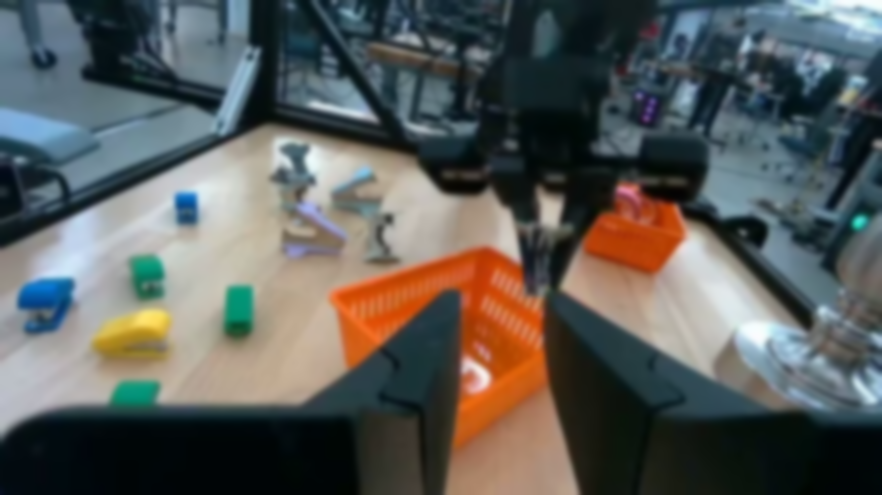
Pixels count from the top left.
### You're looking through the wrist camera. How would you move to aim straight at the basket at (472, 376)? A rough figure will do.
Left: 0 cm, down: 15 cm

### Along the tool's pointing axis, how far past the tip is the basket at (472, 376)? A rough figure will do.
17 cm

